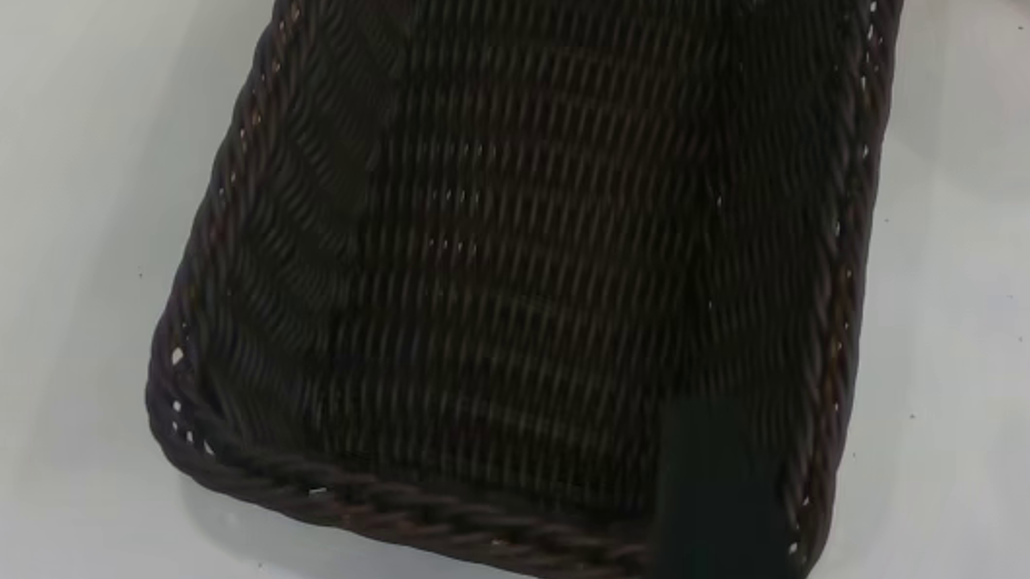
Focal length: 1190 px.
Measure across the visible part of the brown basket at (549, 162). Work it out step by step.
Physical size: about 20.3 cm
Edge pixels: (251, 75), (869, 223)
Size in the image = sqrt((869 - 251)^2 + (223 - 75)^2) = 635 px
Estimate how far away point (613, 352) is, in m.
0.442
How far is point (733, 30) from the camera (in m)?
0.504
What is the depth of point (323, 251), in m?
0.436
